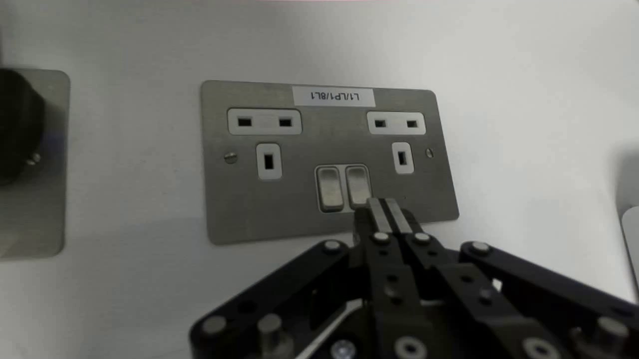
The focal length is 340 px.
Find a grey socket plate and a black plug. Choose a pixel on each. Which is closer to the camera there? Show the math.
Grey socket plate: at (258, 210), depth ≈ 17.2 cm
Black plug: at (21, 100), depth ≈ 13.6 cm
Compare the depths: 13.6 < 17.2
Closer to the camera: black plug
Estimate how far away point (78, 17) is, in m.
0.169
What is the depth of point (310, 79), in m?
0.199
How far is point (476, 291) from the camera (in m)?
0.090
